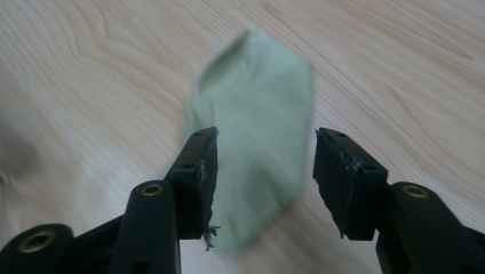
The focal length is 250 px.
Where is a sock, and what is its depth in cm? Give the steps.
Pixel: (257, 137)
Edges: (234, 252), (257, 32)
Span in pixels = sqrt((257 - 234)^2 + (252 - 32)^2) = 221 px
Actual span: about 15.6 cm
Distance = focal length * actual span / span in pixels = 250 * 15.6 / 221 = 17.6 cm
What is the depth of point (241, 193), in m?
0.150
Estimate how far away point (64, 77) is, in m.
0.189
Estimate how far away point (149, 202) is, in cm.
6.4
